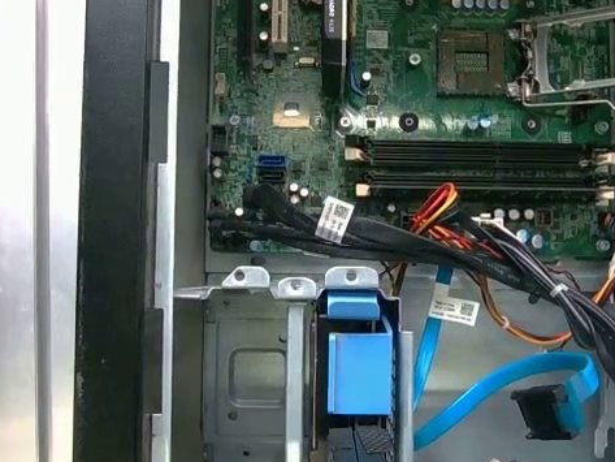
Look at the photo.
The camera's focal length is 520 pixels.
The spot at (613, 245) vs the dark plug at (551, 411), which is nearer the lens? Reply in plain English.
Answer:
The dark plug at (551, 411), it seems.
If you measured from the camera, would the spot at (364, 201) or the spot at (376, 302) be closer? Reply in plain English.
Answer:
The spot at (376, 302) is closer.
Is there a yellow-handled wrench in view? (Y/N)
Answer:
N.
